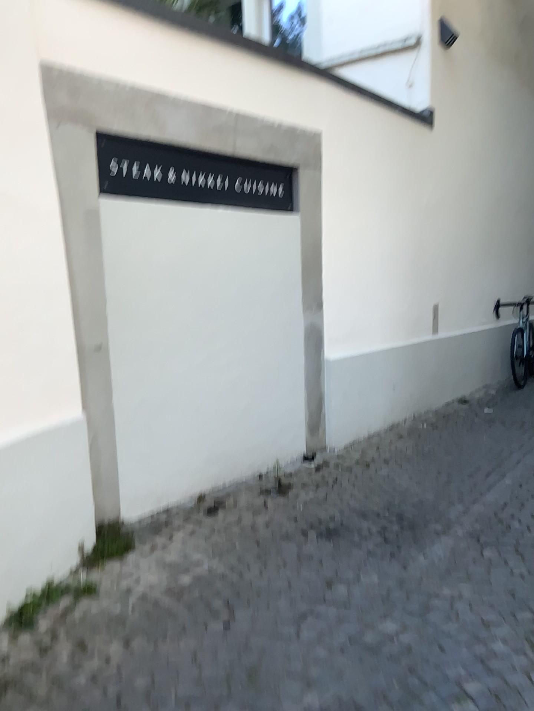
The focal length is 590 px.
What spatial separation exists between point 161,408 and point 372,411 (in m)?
2.01

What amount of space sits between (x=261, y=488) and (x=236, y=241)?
1.40 meters

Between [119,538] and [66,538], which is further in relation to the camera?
[119,538]

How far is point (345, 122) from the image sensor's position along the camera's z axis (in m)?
4.13

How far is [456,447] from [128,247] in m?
2.64

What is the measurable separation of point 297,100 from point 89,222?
5.71ft

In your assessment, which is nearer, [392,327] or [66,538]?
[66,538]

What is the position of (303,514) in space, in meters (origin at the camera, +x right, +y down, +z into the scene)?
(0.19, 0.83, 2.97)

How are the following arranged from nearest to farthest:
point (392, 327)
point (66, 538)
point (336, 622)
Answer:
point (336, 622) → point (66, 538) → point (392, 327)

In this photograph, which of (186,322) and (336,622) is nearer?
(336,622)

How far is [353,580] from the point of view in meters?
2.36

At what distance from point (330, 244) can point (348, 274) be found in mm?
305

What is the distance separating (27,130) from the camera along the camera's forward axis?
2.34 meters

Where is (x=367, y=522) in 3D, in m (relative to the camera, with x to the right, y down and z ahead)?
(0.50, 0.85, 2.91)

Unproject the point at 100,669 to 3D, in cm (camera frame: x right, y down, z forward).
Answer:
(-51, 100, 184)

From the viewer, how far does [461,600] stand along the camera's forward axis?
7.21 feet

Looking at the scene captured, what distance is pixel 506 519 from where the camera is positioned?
2.93 metres

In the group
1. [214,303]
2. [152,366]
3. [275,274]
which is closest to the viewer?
[152,366]

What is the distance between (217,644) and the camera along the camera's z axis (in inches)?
76.8

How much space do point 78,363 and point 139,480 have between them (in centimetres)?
75

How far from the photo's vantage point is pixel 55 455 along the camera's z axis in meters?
2.39

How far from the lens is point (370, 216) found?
4.45m

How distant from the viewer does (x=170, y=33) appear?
2969mm
